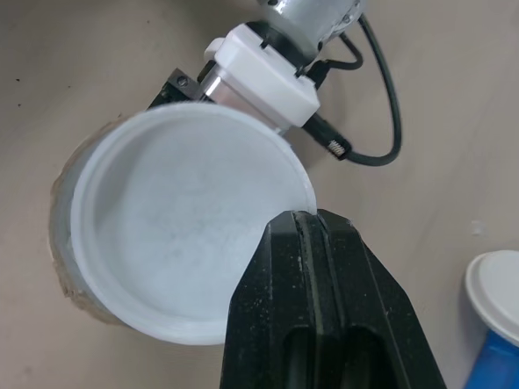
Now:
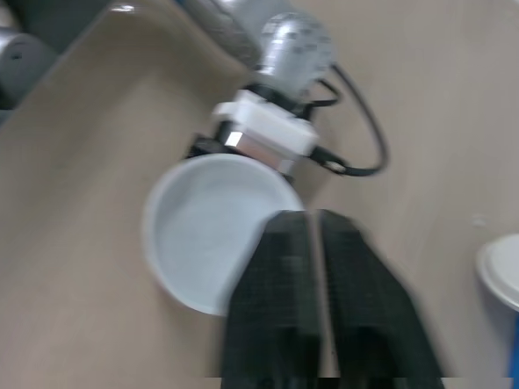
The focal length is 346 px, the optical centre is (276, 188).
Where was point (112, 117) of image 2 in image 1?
[86, 29]
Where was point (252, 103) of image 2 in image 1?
[252, 44]
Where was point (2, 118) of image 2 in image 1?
out of view
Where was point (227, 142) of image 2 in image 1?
[208, 90]
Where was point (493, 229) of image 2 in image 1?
[488, 239]
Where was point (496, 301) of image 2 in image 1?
[472, 313]
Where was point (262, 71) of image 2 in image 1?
[275, 8]
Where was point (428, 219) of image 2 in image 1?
[425, 218]
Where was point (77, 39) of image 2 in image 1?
out of view
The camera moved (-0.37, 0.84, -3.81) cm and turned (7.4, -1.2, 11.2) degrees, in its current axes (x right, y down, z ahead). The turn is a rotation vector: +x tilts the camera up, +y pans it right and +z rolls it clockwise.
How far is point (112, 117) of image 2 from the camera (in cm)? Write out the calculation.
Same point in image 1: (86, 29)
Lens distortion: small
Without the rotation = (86, 29) rotated by (-7.4, 1.2, -11.2) degrees = (81, 118)
Parallax in x = 81 - 112 = -31 px
Pixels from centre = 81 - 276 = -195 px
Depth = (focal length × move right - pixels from centre × move ahead) / parallax = (346 × (-0.37) - (-195) × (-3.81)) / (-31) = (-128.02 - 742.95) / (-31) = -870.97 / (-31) = 28.1 cm
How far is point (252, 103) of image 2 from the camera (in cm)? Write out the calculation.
Same point in image 1: (252, 44)
Lens distortion: small
Without the rotation = (252, 44) rotated by (-7.4, 1.2, -11.2) degrees = (238, 100)
Parallax in x = 238 - 252 = -14 px
Pixels from centre = 238 - 276 = -38 px
Depth = (focal length × move right - pixels from centre × move ahead) / parallax = (346 × (-0.37) - (-38) × (-3.81)) / (-14) = (-128.02 - 144.78) / (-14) = -272.8 / (-14) = 19.5 cm
